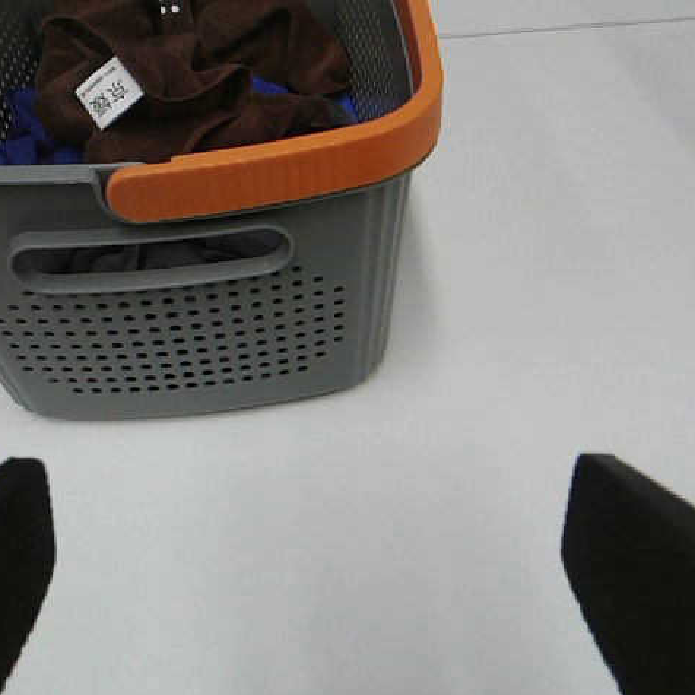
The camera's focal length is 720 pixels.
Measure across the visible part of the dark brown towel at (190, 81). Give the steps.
Real size: about 22.1 cm
Endpoints: (35, 81), (349, 81)
Size in pixels = 349 - 35 = 314 px
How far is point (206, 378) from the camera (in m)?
0.391
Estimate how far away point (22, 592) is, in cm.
10.9
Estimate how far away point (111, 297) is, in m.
0.332
